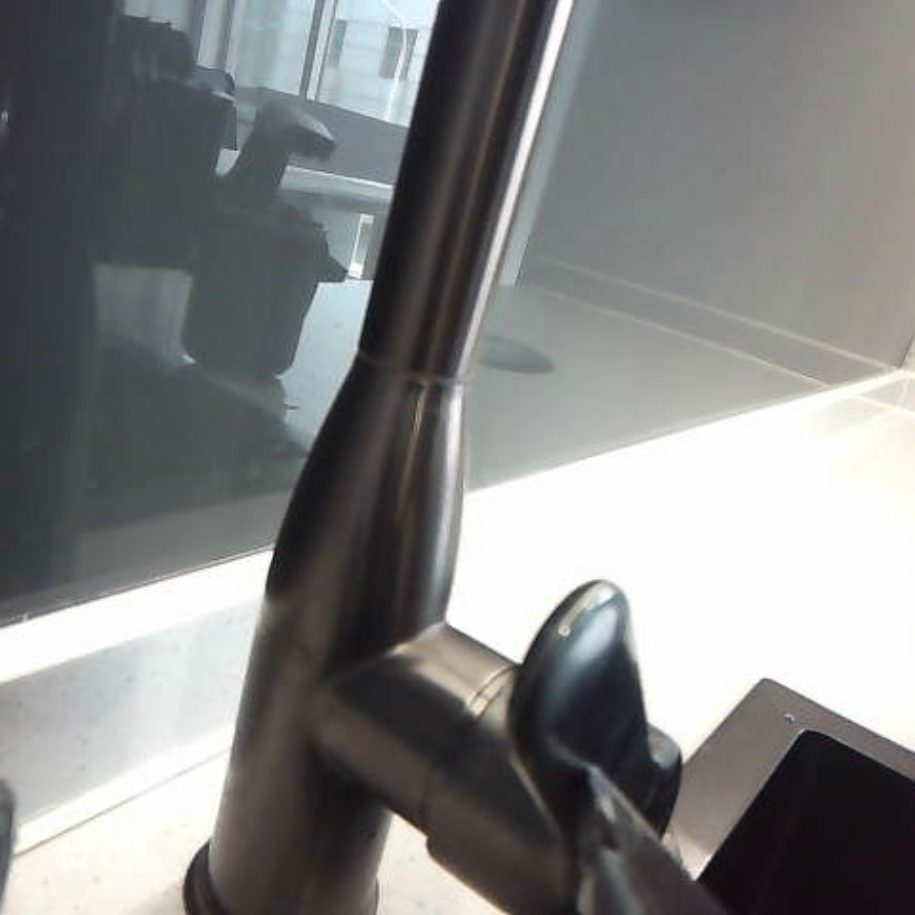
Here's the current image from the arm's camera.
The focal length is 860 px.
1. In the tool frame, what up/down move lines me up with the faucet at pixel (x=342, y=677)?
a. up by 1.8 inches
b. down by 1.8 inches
b
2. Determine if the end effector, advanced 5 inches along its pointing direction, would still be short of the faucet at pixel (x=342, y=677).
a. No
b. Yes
a
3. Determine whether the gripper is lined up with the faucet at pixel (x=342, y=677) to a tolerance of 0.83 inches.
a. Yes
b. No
b
